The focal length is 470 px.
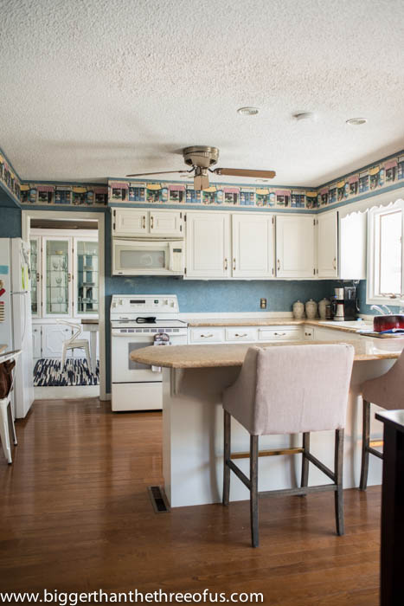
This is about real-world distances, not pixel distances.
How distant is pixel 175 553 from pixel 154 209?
3587 mm

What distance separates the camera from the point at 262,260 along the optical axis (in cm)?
523

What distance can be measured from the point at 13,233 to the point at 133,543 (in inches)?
151

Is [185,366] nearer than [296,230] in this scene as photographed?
Yes

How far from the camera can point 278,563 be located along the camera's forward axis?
2.07 meters

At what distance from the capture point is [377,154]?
13.4 ft

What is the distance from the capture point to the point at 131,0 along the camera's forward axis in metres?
1.93

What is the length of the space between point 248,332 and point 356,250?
4.62 ft

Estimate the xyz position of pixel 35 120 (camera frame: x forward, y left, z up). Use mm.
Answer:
(3270, 1164, 1277)

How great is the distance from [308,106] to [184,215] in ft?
7.29

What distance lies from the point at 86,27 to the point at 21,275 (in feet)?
8.71

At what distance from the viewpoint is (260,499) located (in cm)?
271

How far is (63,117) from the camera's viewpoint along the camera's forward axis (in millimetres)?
3207

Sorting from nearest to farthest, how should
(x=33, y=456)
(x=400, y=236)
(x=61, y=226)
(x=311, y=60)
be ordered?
1. (x=311, y=60)
2. (x=33, y=456)
3. (x=400, y=236)
4. (x=61, y=226)

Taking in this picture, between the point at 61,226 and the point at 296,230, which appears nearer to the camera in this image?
the point at 296,230

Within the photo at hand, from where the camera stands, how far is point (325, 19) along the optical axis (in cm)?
205

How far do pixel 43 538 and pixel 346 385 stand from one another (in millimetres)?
1645

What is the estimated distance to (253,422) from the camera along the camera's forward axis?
2145 millimetres

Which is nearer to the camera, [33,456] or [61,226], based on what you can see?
[33,456]

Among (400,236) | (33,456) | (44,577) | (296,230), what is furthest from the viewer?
(296,230)

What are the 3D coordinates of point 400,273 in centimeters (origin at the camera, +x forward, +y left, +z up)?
(424, -181, 27)

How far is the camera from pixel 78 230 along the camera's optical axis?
25.7 ft

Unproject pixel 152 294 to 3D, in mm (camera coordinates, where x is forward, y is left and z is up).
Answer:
(5289, 559, 93)
